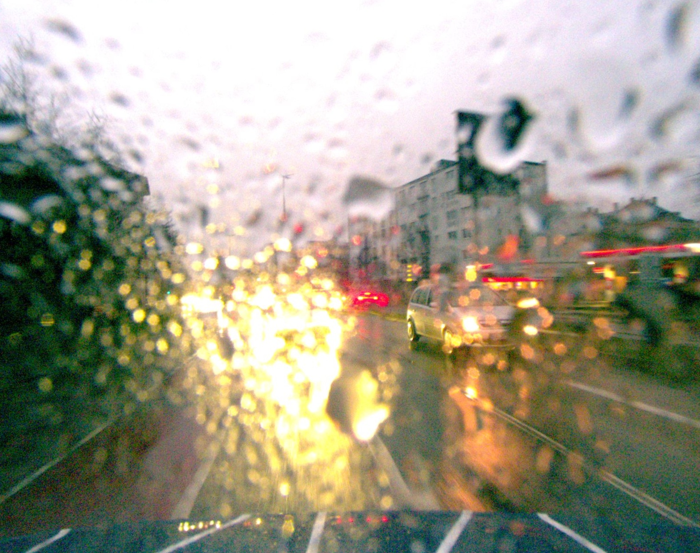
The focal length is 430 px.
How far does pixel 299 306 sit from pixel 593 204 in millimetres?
7963

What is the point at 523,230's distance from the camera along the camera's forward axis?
1174 cm

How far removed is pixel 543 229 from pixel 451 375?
4.68 metres

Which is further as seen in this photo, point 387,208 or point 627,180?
point 387,208

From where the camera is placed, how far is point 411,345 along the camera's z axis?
39.6 feet

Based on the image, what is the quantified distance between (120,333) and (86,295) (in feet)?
68.5

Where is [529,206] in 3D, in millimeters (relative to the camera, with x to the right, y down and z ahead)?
(4620, -1784, 11581)

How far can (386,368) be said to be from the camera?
8701mm

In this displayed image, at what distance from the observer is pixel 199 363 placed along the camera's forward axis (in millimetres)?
10176

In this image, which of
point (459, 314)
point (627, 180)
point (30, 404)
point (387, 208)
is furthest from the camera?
point (387, 208)

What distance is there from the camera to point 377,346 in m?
12.0

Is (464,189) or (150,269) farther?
(150,269)

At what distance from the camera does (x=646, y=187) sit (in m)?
10.7

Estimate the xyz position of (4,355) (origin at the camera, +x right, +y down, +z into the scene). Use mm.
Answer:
(-10168, 2318, 11869)

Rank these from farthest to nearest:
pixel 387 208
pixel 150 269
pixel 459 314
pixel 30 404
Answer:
pixel 387 208 → pixel 150 269 → pixel 459 314 → pixel 30 404

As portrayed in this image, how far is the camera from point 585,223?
11.6 metres

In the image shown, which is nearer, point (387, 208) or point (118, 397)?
point (118, 397)

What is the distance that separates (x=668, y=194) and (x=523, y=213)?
3.07 meters

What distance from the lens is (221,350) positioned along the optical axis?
12.4m

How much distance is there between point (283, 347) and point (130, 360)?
415 centimetres

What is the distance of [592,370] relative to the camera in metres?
11.1

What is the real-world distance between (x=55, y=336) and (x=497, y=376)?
1694cm

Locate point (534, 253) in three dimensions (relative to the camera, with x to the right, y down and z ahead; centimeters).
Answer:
(471, -58, 1146)
